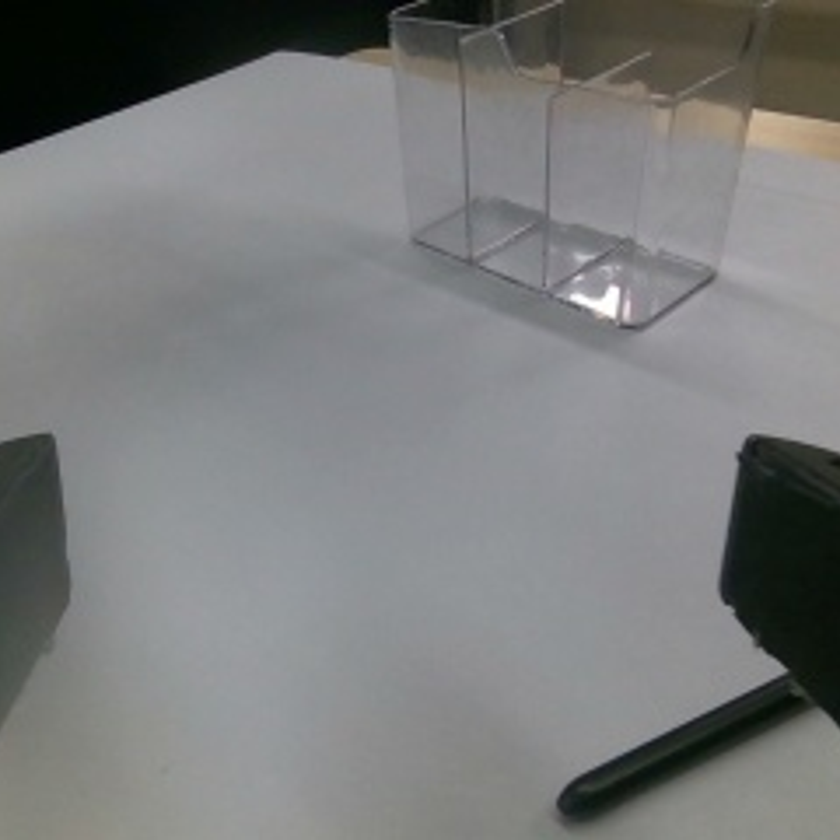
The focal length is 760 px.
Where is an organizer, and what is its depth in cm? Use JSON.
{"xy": [572, 103], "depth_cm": 25.1}
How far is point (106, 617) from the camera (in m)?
0.216
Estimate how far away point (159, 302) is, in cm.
35.3
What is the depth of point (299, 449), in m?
0.260
